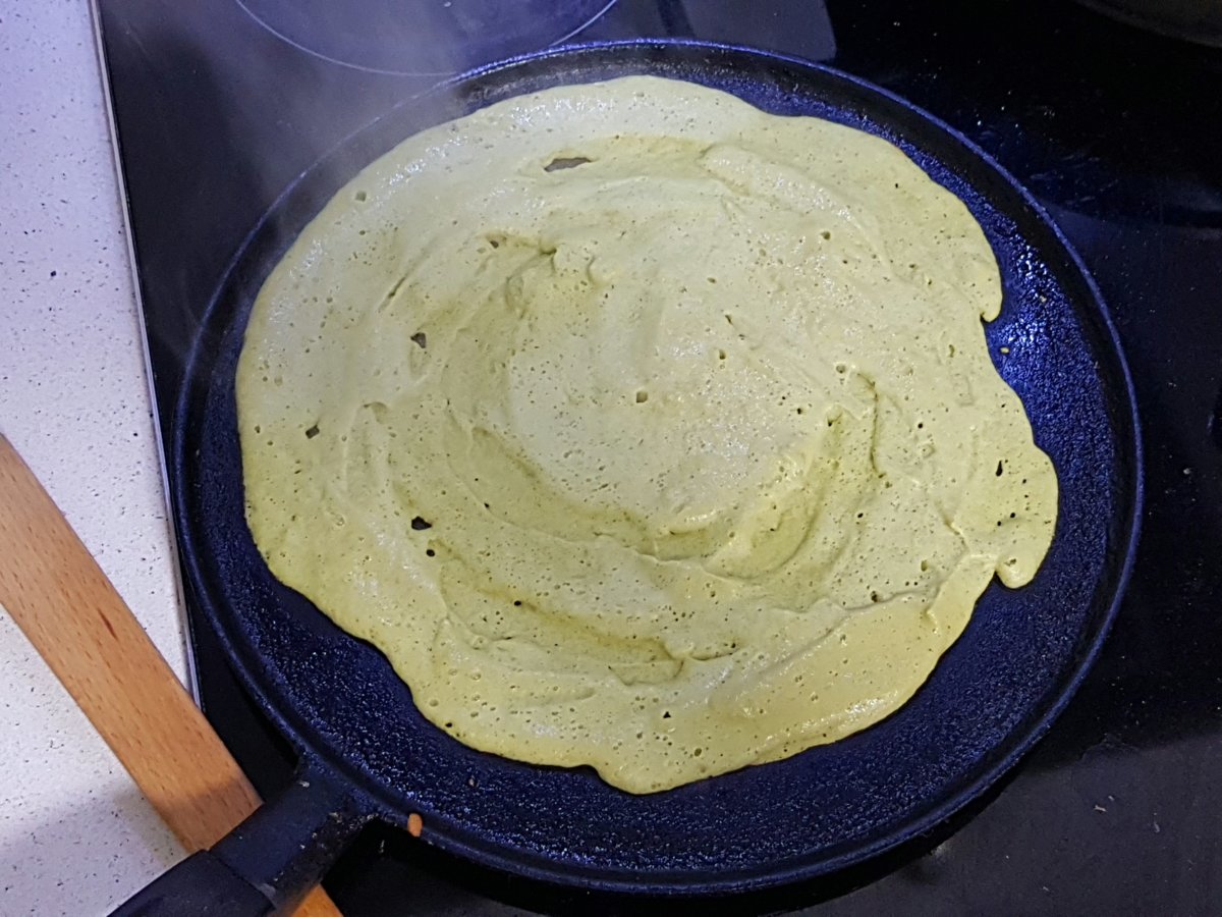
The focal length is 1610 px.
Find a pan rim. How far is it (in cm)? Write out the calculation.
Position in the image: (662, 882)
Opposite edges: (193, 589), (1139, 487)
Span in pixels = sqrt((1139 - 193)^2 + (589 - 487)^2) = 951 px
Real span: about 24.4 cm
Distance from the camera = focal length * real span / span in pixels = 1610 * 24.4 / 951 = 41.3 cm
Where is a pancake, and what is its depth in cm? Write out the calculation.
Position in the image: (641, 426)
Opposite edges: (237, 377), (1056, 487)
Span in pixels = sqrt((1056 - 237)^2 + (487 - 377)^2) = 826 px
Real span: about 23.0 cm
Distance from the camera = focal length * real span / span in pixels = 1610 * 23.0 / 826 = 44.8 cm
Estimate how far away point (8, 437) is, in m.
0.453
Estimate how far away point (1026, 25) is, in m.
0.559
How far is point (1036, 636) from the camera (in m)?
0.426
